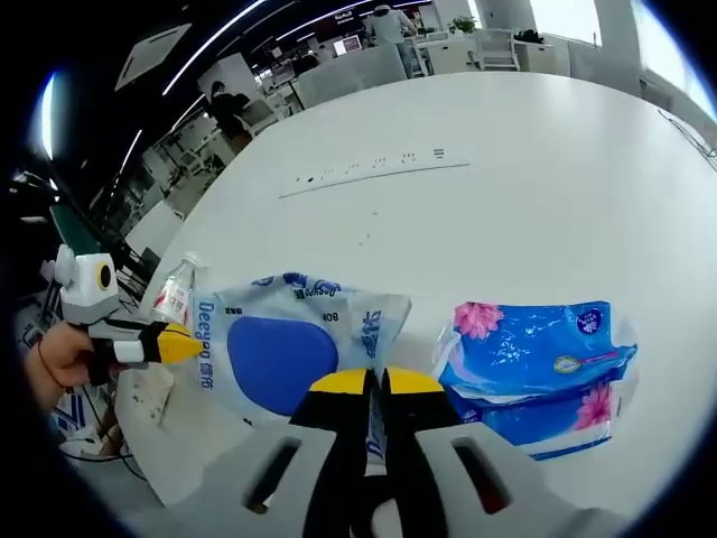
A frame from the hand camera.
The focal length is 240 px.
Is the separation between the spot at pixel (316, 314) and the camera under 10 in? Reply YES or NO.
YES

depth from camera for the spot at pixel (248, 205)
Maybe 38.8 cm.

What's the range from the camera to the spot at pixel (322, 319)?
14.3 cm, roughly.

